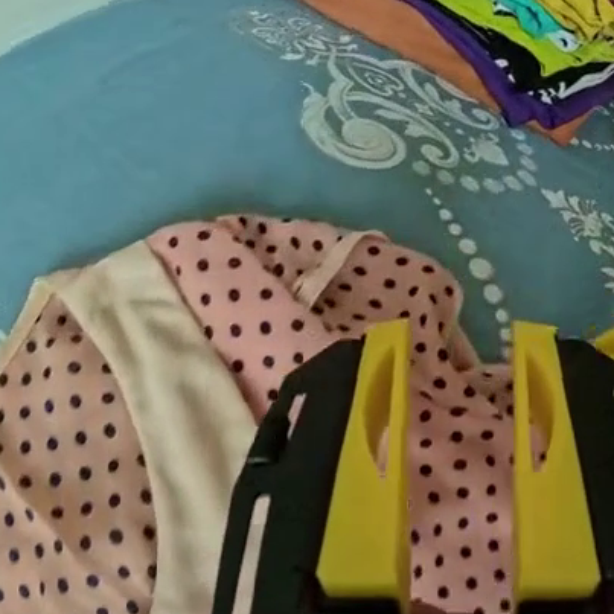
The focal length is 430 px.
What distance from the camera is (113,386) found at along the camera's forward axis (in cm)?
24.4

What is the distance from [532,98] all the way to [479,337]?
1.013 ft

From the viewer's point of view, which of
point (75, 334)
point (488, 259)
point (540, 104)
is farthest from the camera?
point (540, 104)

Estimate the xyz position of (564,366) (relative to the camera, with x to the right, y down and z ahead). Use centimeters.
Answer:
(6.0, 1.4, 8.8)

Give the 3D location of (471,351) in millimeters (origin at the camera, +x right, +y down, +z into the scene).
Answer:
(113, 30, 281)

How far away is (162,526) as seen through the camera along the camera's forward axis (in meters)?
0.208

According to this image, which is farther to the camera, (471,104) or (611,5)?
(471,104)

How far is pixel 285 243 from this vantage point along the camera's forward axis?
0.299 m

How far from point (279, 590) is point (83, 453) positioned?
206 mm

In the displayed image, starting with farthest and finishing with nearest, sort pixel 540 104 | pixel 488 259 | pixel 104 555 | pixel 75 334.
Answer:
1. pixel 540 104
2. pixel 488 259
3. pixel 75 334
4. pixel 104 555

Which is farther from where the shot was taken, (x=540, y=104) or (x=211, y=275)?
(x=540, y=104)

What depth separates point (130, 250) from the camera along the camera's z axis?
10.74 inches

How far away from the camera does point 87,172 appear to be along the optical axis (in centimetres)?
31.9

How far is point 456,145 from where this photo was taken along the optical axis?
40.0 centimetres

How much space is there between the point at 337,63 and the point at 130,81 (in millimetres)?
217

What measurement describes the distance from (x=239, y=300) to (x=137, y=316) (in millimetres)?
63

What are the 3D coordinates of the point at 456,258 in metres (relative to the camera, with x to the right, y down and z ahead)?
(0.117, -0.041, 0.328)

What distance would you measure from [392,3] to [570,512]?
55.7 cm

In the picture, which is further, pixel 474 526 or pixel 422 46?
pixel 422 46

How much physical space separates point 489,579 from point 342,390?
0.634ft

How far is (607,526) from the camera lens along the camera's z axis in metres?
0.053

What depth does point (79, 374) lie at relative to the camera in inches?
9.55

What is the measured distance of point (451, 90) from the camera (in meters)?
0.456
